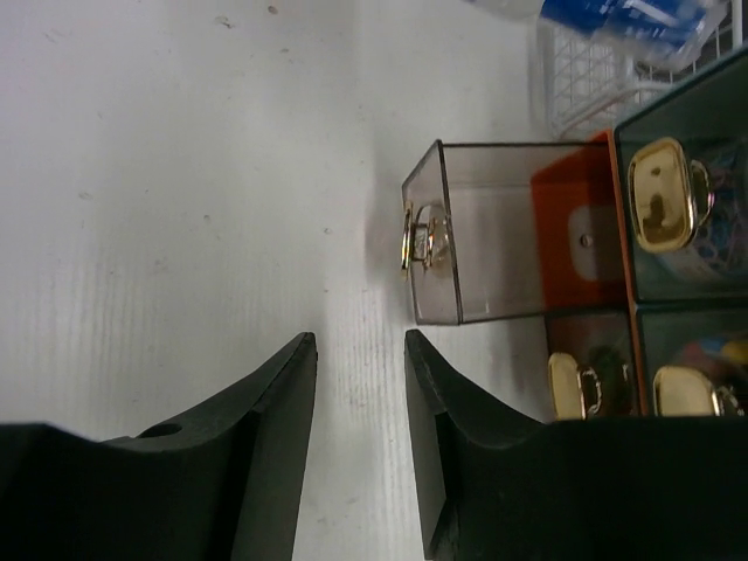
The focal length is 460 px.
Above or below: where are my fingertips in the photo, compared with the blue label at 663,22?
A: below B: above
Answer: A: below
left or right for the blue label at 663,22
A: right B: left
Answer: A: right
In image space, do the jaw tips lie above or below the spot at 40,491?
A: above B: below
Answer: A: above
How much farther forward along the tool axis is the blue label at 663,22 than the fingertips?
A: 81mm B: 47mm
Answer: B: 47mm
